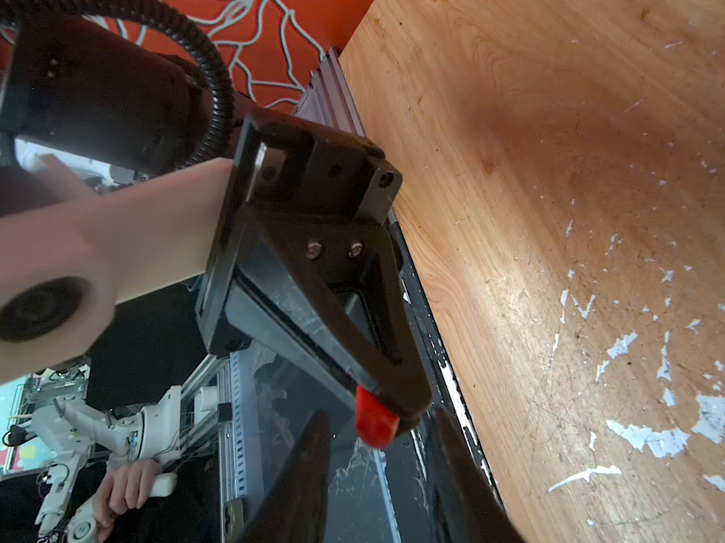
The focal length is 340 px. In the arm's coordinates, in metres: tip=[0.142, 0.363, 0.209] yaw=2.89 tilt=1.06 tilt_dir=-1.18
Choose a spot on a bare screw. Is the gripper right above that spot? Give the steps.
Bare screw: pixel (314, 249)
Where the gripper would land: (396, 423)
Error right in the image ~ -0.029 m
Error up in the image ~ 0.052 m
Image right, in the arm's axes = (cos(yaw), sin(yaw)) = (cos(2.89), sin(2.89)) = (-0.969, 0.249)
Image up, in the arm's axes = (-sin(yaw), cos(yaw)) = (-0.249, -0.969)
Move = error right * image right + error up * image up = -0.029 * (-0.969, 0.249) + 0.052 * (-0.249, -0.969) = (0.015, -0.058) m
Goal = tip + move = (0.142, 0.363) + (0.015, -0.058) = (0.157, 0.305) m
Distance to move = sqrt(0.015**2 + (-0.058)**2) = 0.060 m
Lined up (within 0.02 m)? 0.060 >= 0.02, so no
